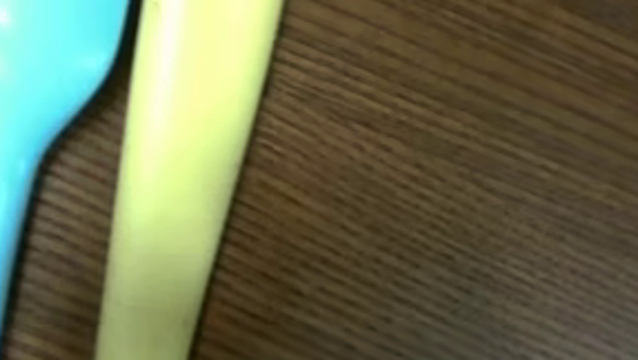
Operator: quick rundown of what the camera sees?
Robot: Two smooth, glossy objects lie on a dark brown surface: a long yellow one and, to its left, a light blue one that narrows toward the bottom. Both are cut off by the frame, and the right side of the surface is empty.
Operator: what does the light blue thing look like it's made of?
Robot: Plastic, by the look of it
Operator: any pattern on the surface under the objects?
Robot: It has a streaky wood-grain pattern in darker and lighter brown.
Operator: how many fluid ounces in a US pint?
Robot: 16 US fluid ounces
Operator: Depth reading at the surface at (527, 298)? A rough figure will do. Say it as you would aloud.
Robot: Thirteen centimetres
